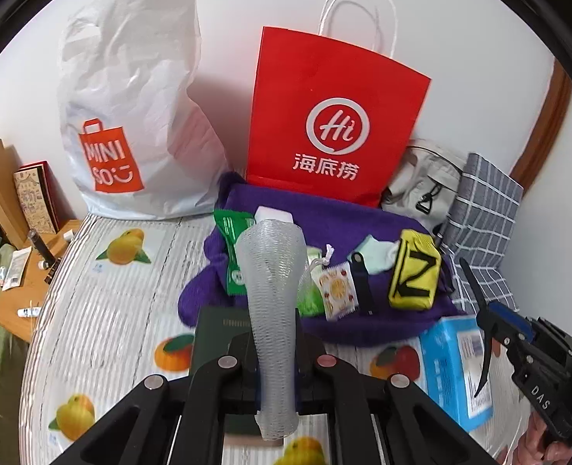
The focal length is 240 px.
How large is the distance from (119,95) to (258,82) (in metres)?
0.159

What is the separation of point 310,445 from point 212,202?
331 millimetres

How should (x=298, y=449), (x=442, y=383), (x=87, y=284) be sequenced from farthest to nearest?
1. (x=87, y=284)
2. (x=442, y=383)
3. (x=298, y=449)

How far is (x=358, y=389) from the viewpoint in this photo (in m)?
0.061

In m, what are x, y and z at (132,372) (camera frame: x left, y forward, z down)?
(0.159, 0.177, 0.142)

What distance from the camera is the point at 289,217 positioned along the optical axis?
0.325 metres

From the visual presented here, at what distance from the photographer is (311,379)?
7.1 centimetres

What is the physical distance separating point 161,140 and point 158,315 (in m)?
0.190

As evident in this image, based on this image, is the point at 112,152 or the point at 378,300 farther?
the point at 378,300

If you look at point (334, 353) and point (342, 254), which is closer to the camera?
point (334, 353)

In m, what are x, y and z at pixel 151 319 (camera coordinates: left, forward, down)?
(0.151, 0.223, 0.095)

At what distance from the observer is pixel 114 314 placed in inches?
8.37

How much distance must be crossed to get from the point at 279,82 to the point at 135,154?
0.597 ft

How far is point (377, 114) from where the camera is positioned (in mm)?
271

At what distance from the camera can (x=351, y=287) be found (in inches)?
11.29

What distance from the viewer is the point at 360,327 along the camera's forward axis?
235mm

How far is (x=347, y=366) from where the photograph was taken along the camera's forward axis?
0.073 meters
